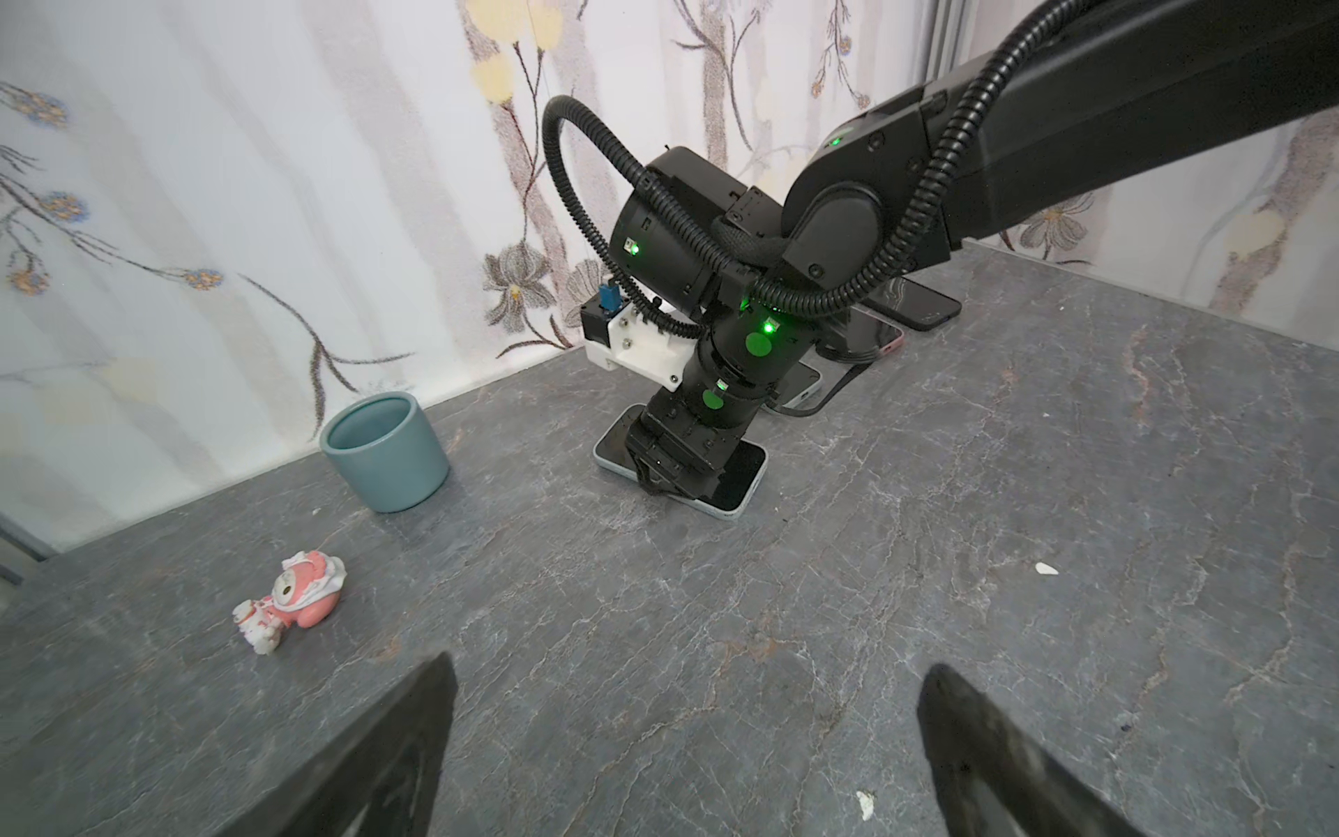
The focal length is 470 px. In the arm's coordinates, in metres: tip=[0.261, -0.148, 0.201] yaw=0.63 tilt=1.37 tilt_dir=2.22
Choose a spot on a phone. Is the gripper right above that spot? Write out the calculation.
Phone: at (740, 475)
Going straight down, the gripper lands: below the picture
Gap right in the picture ~ 0.033 m
Gap up in the picture ~ 0.239 m
Picture right, in the arm's axes = (cos(yaw), sin(yaw)) = (cos(0.63), sin(0.63)) = (0.808, 0.589)
Picture up, in the arm's axes = (-sin(yaw), cos(yaw)) = (-0.589, 0.808)
Move = gap right * picture right + gap up * picture up = 0.033 * (0.808, 0.589) + 0.239 * (-0.589, 0.808) = (-0.114, 0.213) m
Target = tip + move = (0.261, -0.148) + (-0.114, 0.213) = (0.147, 0.065) m
Distance to move = sqrt((-0.114)**2 + 0.213**2) = 0.242 m
Lined up (within 0.02 m)? 0.242 >= 0.02, so no
